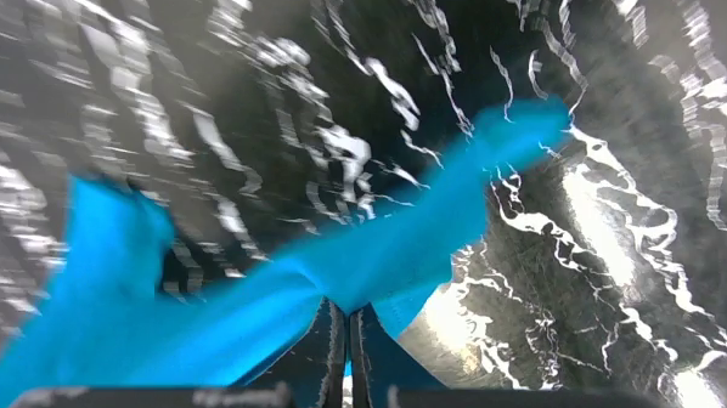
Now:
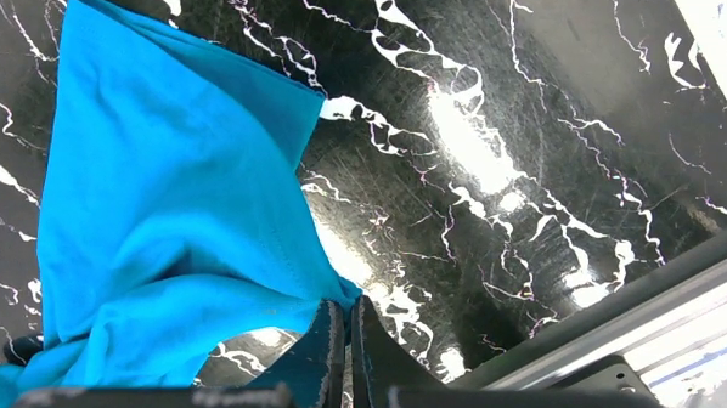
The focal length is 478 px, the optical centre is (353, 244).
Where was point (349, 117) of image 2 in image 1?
[539, 231]
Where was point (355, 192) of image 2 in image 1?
[528, 294]
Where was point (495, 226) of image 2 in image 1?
[658, 350]
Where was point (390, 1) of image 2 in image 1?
[601, 145]
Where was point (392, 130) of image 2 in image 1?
[576, 248]
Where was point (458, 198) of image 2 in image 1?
[627, 318]
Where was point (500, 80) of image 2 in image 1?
[690, 224]
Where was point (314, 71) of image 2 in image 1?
[517, 189]
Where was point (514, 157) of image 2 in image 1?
[693, 292]
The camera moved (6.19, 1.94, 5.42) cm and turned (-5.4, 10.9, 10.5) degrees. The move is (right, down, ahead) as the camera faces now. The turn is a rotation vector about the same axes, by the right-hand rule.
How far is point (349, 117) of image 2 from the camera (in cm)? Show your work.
Same point in image 1: (539, 231)
Lens distortion: small
Without the rotation = (539, 231) rotated by (5.4, -10.9, -10.5) degrees = (433, 163)
Shift in x = 433 - 349 = 84 px
Pixels from centre = 433 - 353 = 80 px
Depth = (focal length * move right - pixels from centre * move ahead) / shift = (478 * 6.19 - 80 * 5.42) / 84 = (2958.82 - 433.6) / 84 = 2525.22 / 84 = 30.1 cm
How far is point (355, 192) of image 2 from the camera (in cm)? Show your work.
Same point in image 1: (528, 294)
Lens distortion: small
Without the rotation = (528, 294) rotated by (5.4, -10.9, -10.5) degrees = (432, 225)
Shift in x = 432 - 355 = 77 px
Pixels from centre = 432 - 353 = 79 px
Depth = (focal length * move right - pixels from centre * move ahead) / shift = (478 * 6.19 - 79 * 5.42) / 77 = (2958.82 - 428.18) / 77 = 2530.64 / 77 = 32.9 cm
